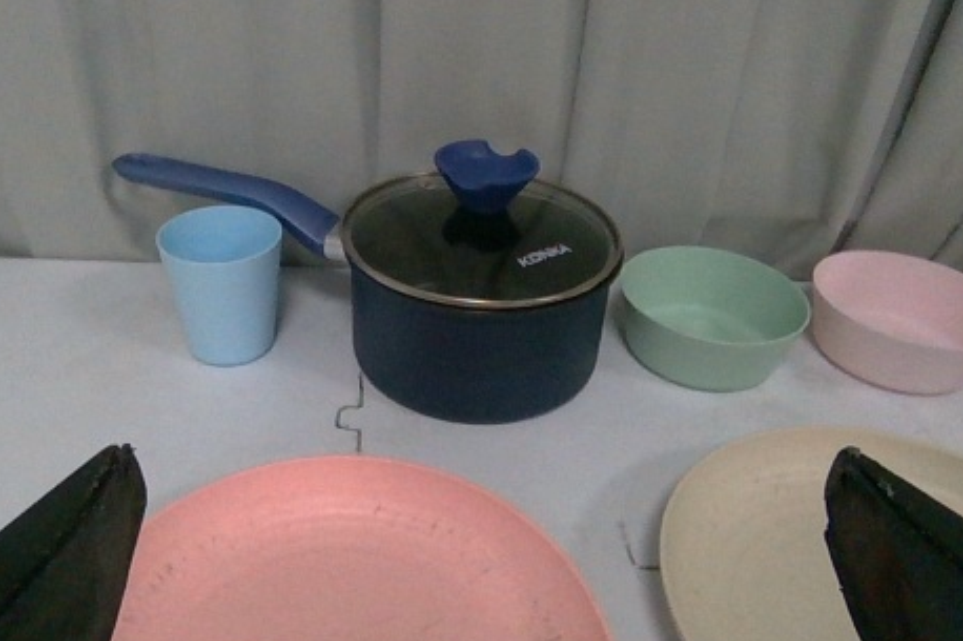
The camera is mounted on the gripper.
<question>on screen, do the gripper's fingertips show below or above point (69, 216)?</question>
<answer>Below.</answer>
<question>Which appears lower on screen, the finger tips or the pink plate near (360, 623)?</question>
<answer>The pink plate near (360, 623).</answer>
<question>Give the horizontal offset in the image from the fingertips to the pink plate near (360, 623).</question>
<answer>0.9 in left.</answer>
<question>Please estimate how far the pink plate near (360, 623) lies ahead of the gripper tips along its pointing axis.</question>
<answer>~6.9 in.</answer>
